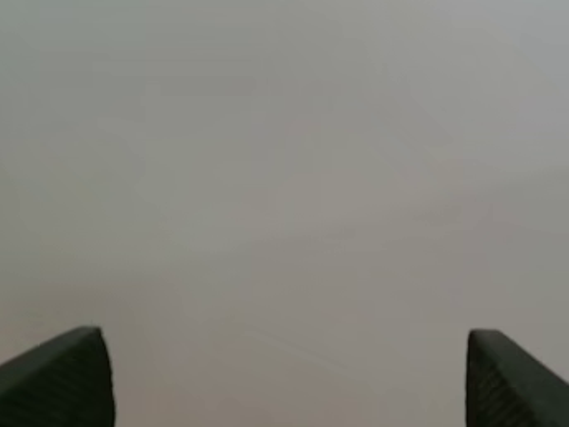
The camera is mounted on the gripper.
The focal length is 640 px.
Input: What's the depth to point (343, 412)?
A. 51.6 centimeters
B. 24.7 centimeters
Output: A
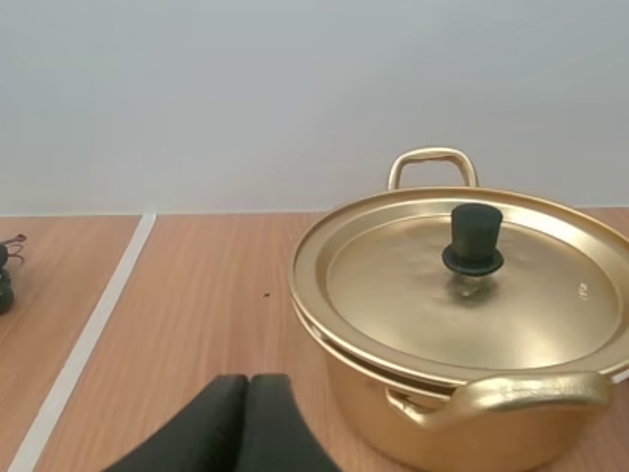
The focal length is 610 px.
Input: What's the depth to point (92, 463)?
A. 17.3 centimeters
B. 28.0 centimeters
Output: B
